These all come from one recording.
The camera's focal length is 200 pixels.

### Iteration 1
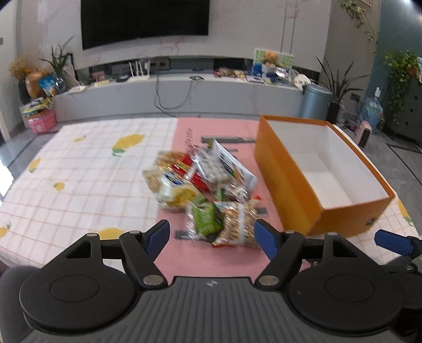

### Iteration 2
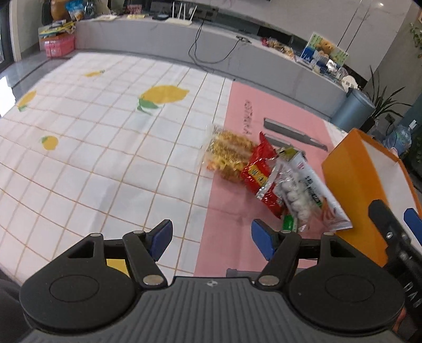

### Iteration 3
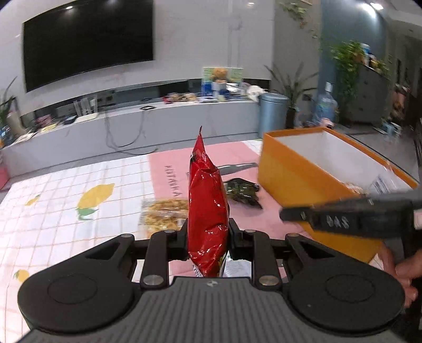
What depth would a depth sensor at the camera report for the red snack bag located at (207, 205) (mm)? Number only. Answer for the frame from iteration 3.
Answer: 111
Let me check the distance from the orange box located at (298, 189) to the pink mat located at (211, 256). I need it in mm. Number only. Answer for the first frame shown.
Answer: 176
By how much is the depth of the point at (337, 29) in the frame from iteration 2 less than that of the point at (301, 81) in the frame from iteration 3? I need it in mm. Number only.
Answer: 887
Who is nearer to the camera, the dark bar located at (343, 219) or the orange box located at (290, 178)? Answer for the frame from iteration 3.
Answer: dark bar
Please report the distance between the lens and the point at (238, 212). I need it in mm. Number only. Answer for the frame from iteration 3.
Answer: 347
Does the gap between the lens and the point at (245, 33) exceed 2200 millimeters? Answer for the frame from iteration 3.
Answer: No
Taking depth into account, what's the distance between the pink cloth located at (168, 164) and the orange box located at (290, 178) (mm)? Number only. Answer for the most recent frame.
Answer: 300
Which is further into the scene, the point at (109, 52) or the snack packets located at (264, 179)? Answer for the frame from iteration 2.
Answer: point at (109, 52)
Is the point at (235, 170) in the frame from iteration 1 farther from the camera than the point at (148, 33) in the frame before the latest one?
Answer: No
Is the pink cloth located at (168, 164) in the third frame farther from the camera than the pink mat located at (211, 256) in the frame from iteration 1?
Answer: Yes
